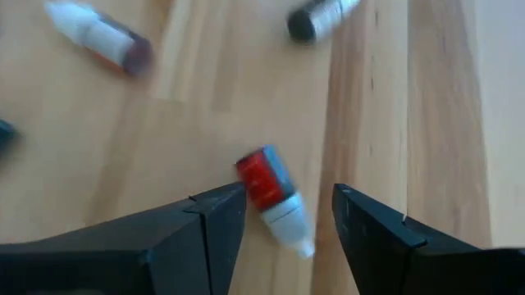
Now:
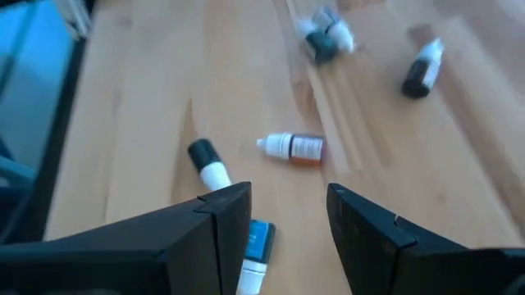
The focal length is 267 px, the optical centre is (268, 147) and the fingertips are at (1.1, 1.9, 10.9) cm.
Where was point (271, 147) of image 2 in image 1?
[63, 20]
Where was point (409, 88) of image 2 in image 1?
[294, 22]
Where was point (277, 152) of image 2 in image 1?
[68, 30]
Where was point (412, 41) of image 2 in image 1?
out of view
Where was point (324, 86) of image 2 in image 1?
out of view
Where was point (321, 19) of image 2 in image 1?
out of view
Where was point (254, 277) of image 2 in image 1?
out of view
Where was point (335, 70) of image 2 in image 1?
out of view
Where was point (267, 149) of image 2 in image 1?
[56, 20]
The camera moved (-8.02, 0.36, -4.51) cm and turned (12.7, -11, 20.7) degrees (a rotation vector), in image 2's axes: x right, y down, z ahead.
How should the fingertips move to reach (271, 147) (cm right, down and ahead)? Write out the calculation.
Same point in image 1: (63, 20)
Lens distortion: small
Corrected for the turn = (63, 20) rotated by (-12.7, 11, -20.7) degrees = (125, 154)
Shift in x = 125 - 271 = -146 px
Pixels from centre = 125 - 268 = -143 px
Depth = (focal length × move right - pixels from centre × move ahead) / shift = (267 × (-8.02) - (-143) × (-4.51)) / (-146) = (-2141.34 - 644.93) / (-146) = -2786.27 / (-146) = 19.1 cm
Right of the camera = (x - centre x) × depth / focal length = (271 - 268) × 19.1 / 267 = 0.2 cm
Down from the camera = (y - centre y) × depth / focal length = (147 - 147) × 19.1 / 267 = 0.0 cm
From the fingertips = (right, down, depth) - fingertips = (0.2, 0.0, 19.1) - (1.1, 1.9, 10.9) = (-0.9, -1.9, 8.2) cm
If I closed now, would that point be between the fingertips? no
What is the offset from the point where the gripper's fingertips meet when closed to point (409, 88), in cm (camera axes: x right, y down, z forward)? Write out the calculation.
Same point in image 1: (294, 22)
Lens distortion: small
Corrected for the turn = (294, 22) rotated by (-12.7, 11, -20.7) degrees = (308, 76)
Shift in x = 308 - 409 = -101 px
Pixels from centre = 308 - 268 = 40 px
Depth = (focal length × move right - pixels from centre × move ahead) / shift = (267 × (-8.02) - 40 × (-4.51)) / (-101) = (-2141.34 - (-180.4)) / (-101) = -1960.94 / (-101) = 19.4 cm
Right of the camera ≈ 10.4 cm
Down from the camera ≈ -4.3 cm
From the fingertips = (right, down, depth) - fingertips = (10.4, -4.3, 19.4) - (1.1, 1.9, 10.9) = (9.3, -6.2, 8.5) cm
If I closed now, would that point be between the fingertips? no
